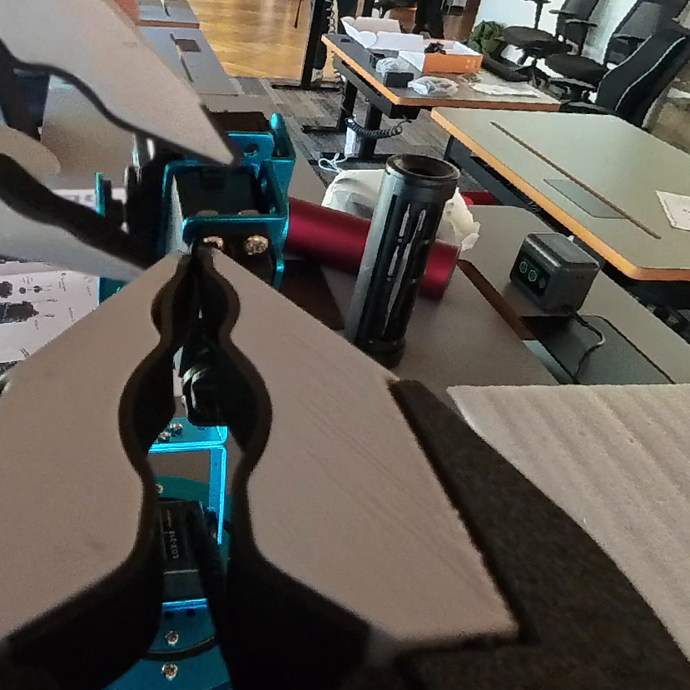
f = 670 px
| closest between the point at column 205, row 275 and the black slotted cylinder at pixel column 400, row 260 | the point at column 205, row 275 |
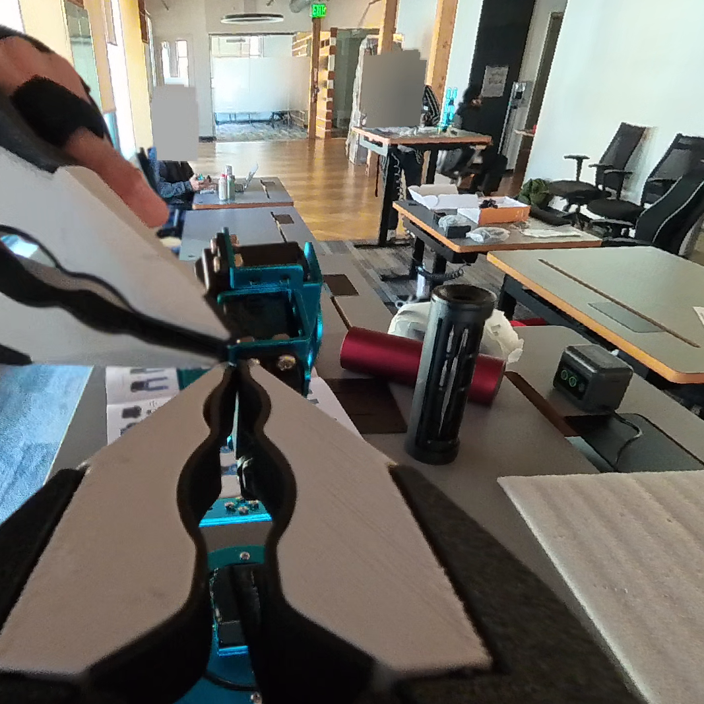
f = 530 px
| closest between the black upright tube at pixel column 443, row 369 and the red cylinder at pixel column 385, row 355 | the black upright tube |
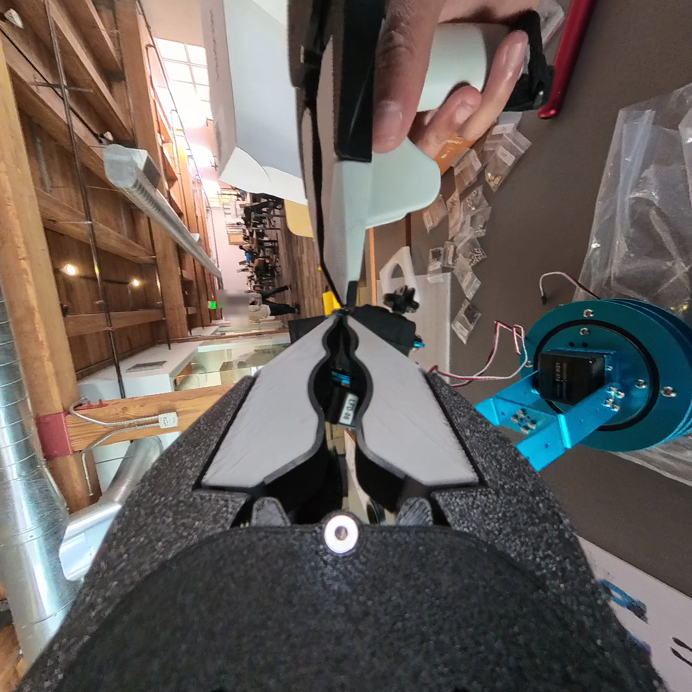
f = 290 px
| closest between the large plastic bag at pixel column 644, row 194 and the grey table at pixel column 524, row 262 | the large plastic bag |
